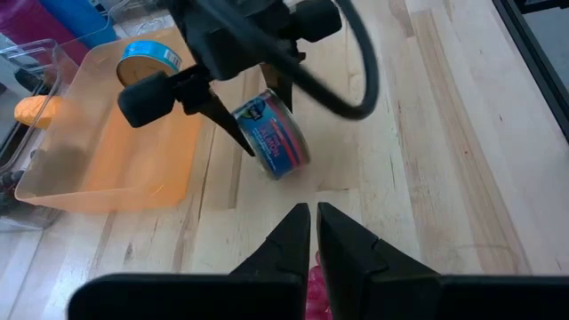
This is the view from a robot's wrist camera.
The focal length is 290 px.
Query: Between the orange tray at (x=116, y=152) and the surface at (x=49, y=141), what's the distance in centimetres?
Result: 7.6
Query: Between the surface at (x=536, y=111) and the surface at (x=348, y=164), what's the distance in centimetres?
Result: 18.7
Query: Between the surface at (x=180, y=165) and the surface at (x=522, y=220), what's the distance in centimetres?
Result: 33.5
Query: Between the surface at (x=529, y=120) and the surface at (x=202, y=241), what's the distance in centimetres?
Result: 34.8
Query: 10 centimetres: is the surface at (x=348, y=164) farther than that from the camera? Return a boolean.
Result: true
